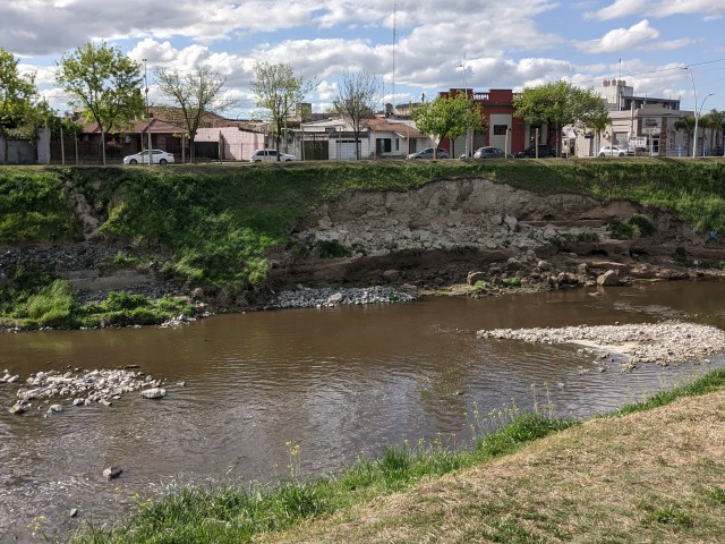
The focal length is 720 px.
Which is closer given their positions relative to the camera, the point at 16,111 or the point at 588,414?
the point at 588,414

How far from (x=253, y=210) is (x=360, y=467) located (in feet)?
86.2

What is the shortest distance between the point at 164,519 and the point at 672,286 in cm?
3199

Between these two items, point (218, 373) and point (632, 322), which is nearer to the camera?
point (218, 373)

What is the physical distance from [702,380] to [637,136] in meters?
58.8

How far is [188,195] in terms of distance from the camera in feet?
123

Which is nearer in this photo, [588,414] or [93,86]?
[588,414]

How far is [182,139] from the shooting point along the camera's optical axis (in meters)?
49.0

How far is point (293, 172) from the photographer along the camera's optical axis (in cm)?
4091

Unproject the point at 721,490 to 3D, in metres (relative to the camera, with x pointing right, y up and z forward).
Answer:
(4.77, -2.90, 9.55)

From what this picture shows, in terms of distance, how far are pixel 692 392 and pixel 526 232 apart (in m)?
25.5

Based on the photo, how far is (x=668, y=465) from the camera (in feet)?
34.8

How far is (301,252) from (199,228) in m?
5.18

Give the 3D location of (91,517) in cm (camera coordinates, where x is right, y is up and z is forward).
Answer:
(-483, -437, 1279)

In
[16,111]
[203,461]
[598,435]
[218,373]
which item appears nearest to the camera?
[598,435]

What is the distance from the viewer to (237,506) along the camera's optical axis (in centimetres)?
1101

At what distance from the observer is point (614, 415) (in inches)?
567

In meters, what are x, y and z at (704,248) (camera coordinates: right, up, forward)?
(19.55, 1.33, 41.12)

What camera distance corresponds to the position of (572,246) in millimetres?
39656

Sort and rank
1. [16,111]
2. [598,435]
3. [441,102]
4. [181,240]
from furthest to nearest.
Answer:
[441,102] > [16,111] > [181,240] > [598,435]

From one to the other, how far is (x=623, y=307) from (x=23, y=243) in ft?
89.2

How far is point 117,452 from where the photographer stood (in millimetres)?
16078

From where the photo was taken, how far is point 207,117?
6066 centimetres
